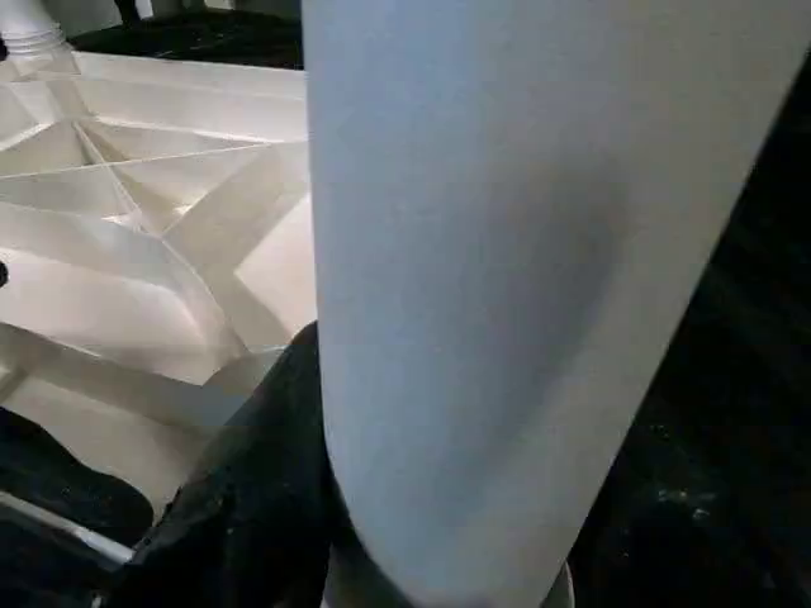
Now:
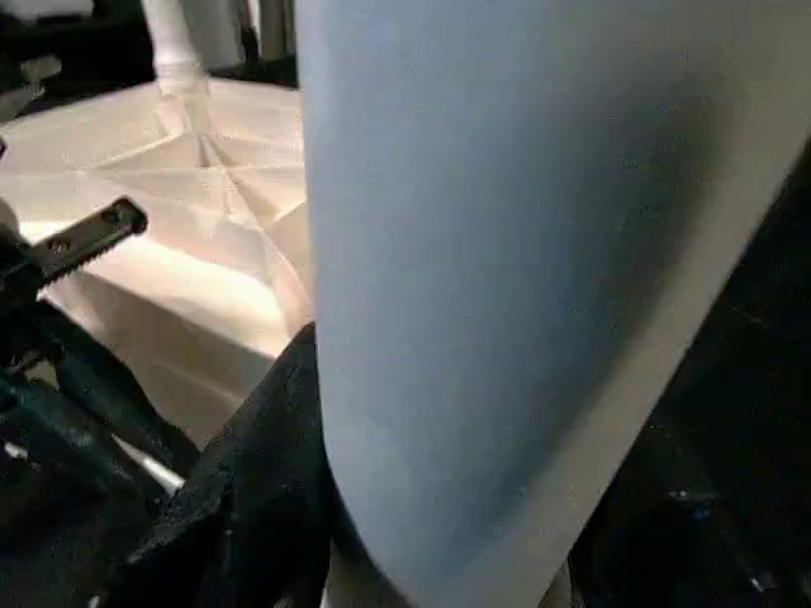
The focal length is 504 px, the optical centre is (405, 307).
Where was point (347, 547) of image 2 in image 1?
on the gripper
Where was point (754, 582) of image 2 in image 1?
on the gripper
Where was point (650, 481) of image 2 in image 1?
on the gripper
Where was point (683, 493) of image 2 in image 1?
on the gripper
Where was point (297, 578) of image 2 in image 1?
on the gripper
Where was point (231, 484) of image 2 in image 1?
on the gripper
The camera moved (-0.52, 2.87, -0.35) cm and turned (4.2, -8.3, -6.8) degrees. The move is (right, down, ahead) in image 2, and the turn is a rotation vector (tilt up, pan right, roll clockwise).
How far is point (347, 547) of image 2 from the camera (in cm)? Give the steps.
Same point in image 1: it moves with the camera, so can't triangulate
Estimated depth ≈ 7.4 cm
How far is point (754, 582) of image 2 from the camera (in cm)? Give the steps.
Same point in image 1: it moves with the camera, so can't triangulate
Estimated depth ≈ 5.1 cm
